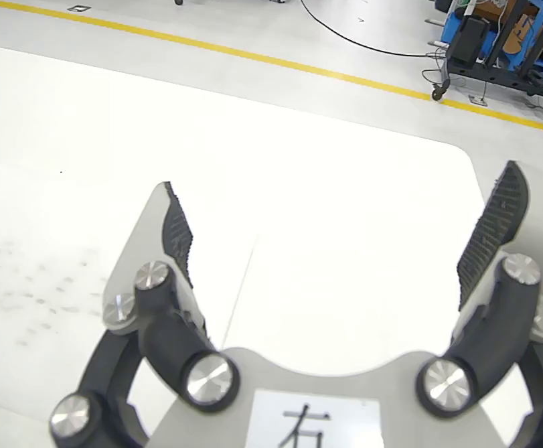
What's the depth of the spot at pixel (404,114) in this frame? About 70.5 in.
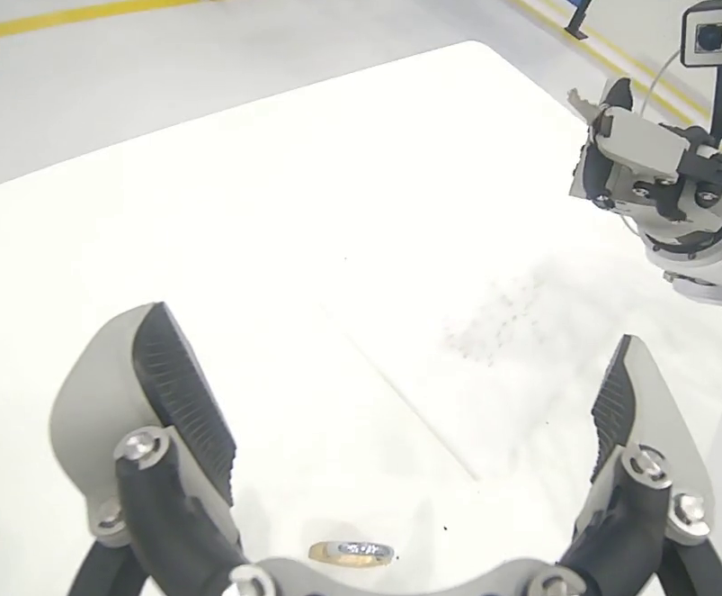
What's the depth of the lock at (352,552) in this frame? About 10.6 in.
